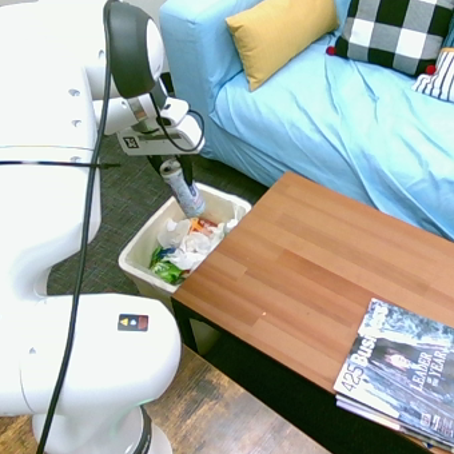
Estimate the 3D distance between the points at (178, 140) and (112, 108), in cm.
19.2
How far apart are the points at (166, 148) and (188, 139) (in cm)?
7.5
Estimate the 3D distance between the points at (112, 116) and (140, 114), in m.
0.050
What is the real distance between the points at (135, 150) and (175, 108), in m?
0.162
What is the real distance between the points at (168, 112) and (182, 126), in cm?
3.7
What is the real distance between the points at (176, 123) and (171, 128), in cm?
2.3
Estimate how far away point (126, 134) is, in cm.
114.7
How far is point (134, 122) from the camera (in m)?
0.974
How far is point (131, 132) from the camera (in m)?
1.138
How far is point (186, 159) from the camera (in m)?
1.172
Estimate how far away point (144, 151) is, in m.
1.165
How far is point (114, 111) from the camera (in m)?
0.943
